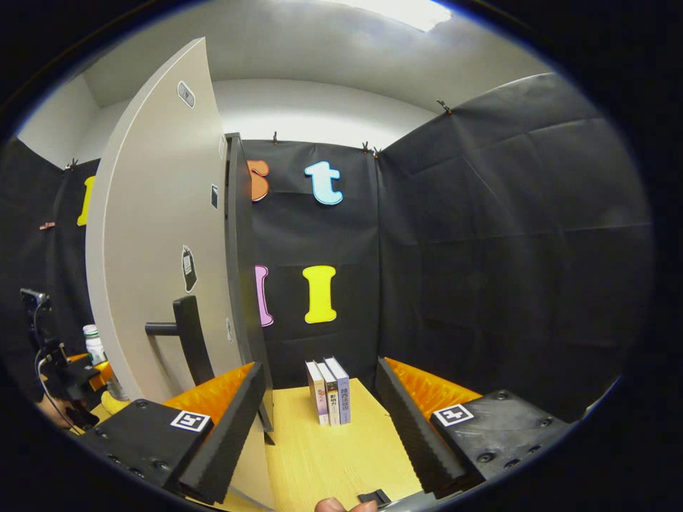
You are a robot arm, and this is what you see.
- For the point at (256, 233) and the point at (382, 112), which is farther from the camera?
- The point at (382, 112).
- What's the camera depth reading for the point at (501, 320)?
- Roughly 56.4 cm.
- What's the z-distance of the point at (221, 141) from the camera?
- Roughly 33.0 cm.
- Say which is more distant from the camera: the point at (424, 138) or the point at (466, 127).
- The point at (424, 138).
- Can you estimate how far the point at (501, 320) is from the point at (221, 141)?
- Roughly 89.9 cm.
